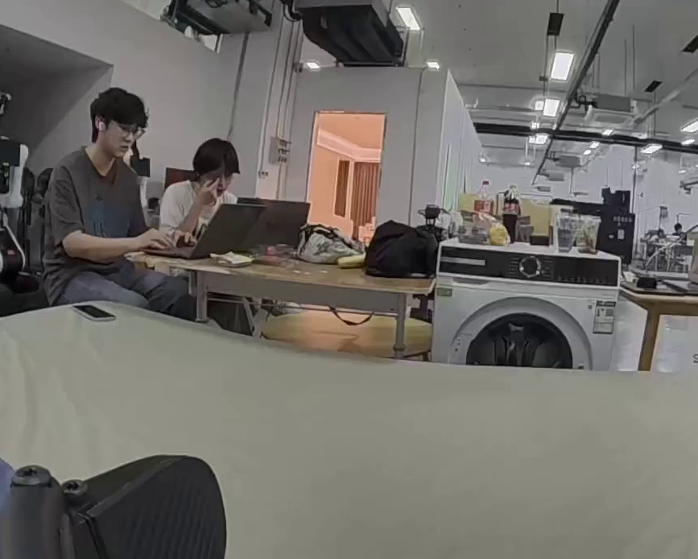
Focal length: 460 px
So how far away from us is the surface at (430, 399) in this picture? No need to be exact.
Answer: 0.9 metres
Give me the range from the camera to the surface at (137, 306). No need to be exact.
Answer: 1.6 metres
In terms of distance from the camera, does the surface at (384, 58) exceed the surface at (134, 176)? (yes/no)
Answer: yes
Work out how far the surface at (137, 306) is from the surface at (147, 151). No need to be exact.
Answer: 4.4 metres
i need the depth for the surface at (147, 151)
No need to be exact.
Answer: 5.3 metres
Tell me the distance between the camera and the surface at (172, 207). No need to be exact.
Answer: 2.0 metres
